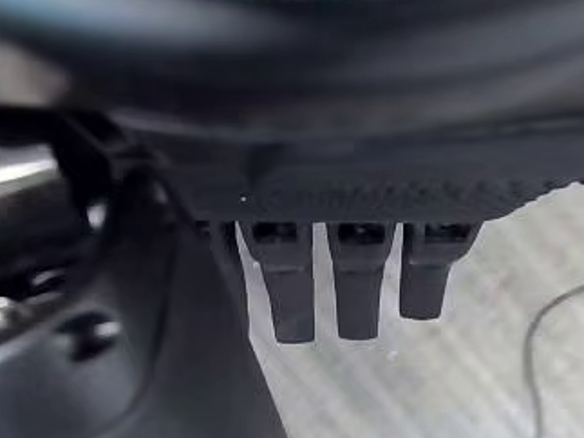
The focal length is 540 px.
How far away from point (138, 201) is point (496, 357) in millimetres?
574

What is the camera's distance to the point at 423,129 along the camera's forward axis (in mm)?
63

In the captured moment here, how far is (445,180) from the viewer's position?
0.251ft

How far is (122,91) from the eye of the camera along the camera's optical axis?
2.29 inches

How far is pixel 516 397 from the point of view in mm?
552

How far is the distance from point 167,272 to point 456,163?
0.130 ft

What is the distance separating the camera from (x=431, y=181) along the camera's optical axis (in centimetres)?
7.7

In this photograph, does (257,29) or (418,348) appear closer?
(257,29)

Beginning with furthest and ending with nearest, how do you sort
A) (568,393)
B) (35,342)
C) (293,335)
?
1. (568,393)
2. (293,335)
3. (35,342)

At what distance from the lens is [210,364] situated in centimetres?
7.0

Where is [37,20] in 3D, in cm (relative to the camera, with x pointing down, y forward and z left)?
(-1.7, 5.4, 2.2)

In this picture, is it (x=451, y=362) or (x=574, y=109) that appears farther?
(x=451, y=362)

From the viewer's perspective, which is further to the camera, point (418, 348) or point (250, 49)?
point (418, 348)

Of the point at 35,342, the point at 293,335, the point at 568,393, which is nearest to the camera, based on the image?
the point at 35,342

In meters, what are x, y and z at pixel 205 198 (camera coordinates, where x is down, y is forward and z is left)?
(-0.003, 0.082, 0.012)

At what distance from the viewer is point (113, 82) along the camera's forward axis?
0.189 feet

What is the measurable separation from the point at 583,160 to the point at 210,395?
0.186 feet

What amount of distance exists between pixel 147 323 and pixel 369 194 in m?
0.04

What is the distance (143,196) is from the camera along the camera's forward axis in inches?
2.66

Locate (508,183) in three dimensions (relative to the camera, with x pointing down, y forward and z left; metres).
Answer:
(-0.005, 0.077, -0.031)

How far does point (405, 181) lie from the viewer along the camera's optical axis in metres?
0.08
